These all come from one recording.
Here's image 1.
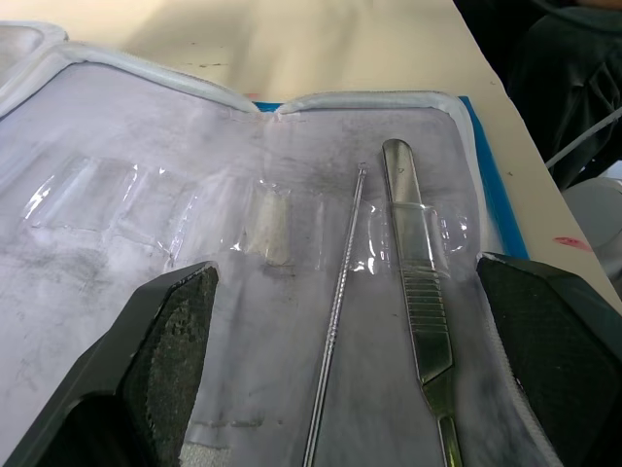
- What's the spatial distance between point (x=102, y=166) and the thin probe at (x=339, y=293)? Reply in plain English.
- Estimated: 9.0 centimetres.
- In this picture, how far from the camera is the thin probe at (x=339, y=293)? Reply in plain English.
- 10.2 centimetres, roughly.
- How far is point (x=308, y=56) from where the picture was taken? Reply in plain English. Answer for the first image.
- It's roughly 22.0 centimetres from the lens.
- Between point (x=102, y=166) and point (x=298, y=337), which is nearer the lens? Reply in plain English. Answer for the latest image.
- The closer one is point (x=298, y=337).
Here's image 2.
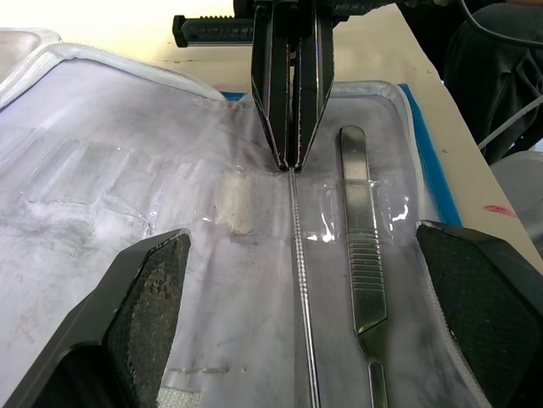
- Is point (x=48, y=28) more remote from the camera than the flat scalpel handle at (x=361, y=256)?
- Yep
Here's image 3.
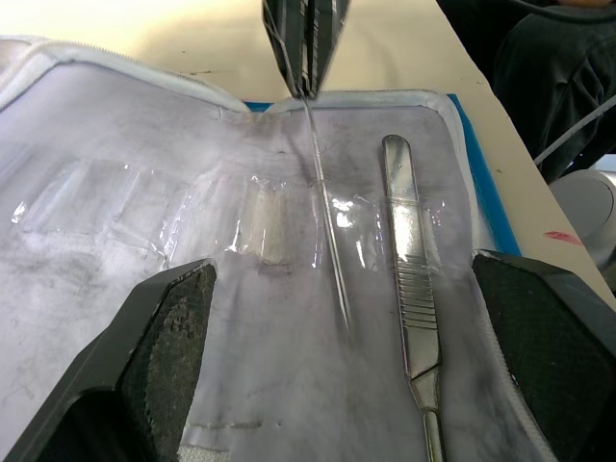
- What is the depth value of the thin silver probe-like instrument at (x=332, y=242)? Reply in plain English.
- Maybe 11.3 centimetres.
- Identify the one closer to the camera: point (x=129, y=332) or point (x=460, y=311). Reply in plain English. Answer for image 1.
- Point (x=129, y=332).
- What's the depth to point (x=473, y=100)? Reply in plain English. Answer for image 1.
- Approximately 17.1 centimetres.
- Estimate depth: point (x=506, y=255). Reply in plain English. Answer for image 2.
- Looks like 6.9 centimetres.
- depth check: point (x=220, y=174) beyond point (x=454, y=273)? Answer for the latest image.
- Yep
